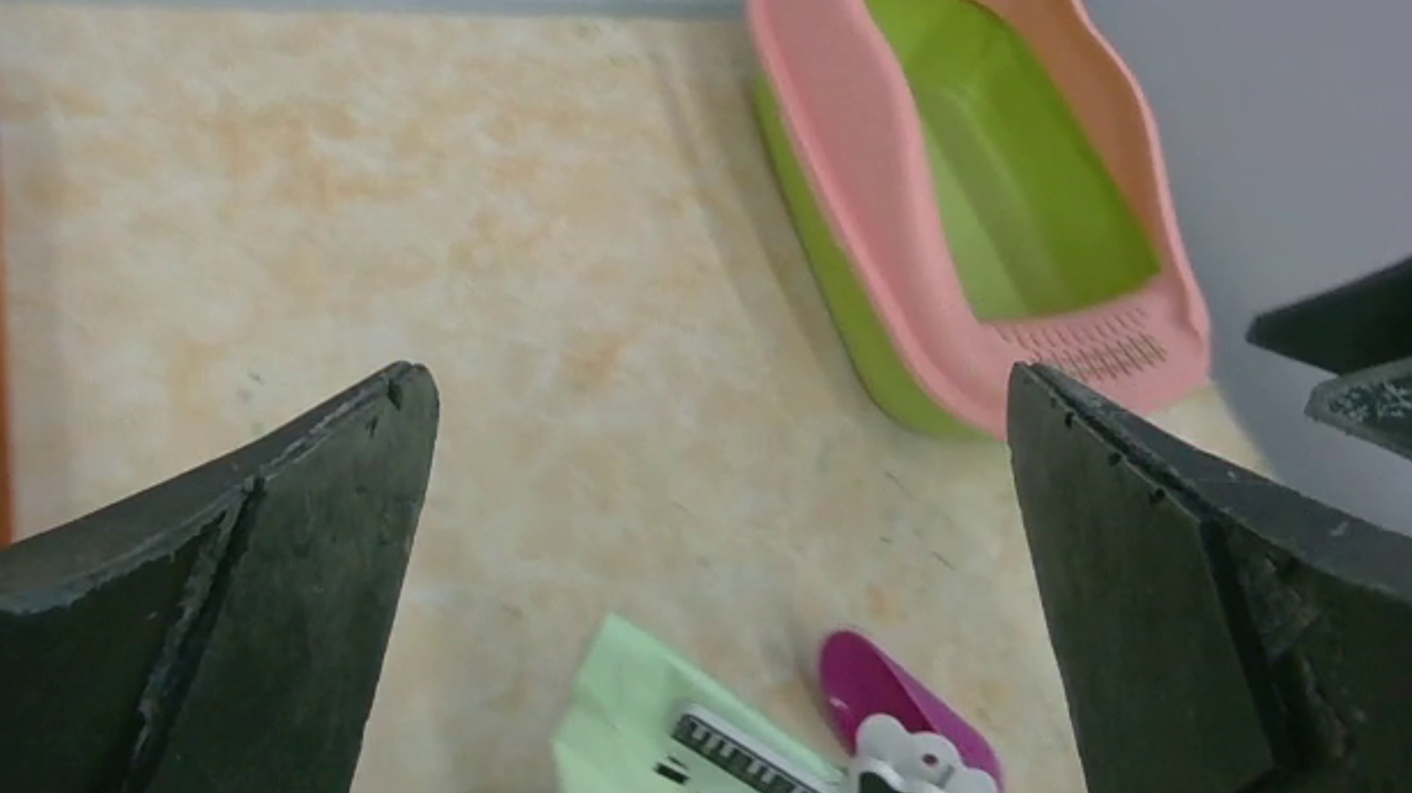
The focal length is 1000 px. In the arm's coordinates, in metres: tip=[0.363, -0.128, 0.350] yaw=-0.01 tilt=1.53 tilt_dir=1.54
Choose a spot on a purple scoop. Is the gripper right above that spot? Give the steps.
Purple scoop: at (868, 683)
Spot straight below the gripper: (343, 776)
Offset right in the picture: about 0.224 m
Offset up in the picture: about 0.052 m
Picture right, in the arm's axes = (cos(yaw), sin(yaw)) = (cos(-0.01), sin(-0.01)) = (1.000, -0.010)
Picture up, in the arm's axes = (-sin(yaw), cos(yaw)) = (0.010, 1.000)
Move = offset right * picture right + offset up * picture up = 0.224 * (1.000, -0.010) + 0.052 * (0.010, 1.000) = (0.225, 0.050) m
Goal = tip + move = (0.363, -0.128) + (0.225, 0.050) = (0.588, -0.078) m
Length of the move = sqrt(0.225^2 + 0.050^2) = 0.230 m
Lined up (within 0.02 m)? 0.230 >= 0.02, so no
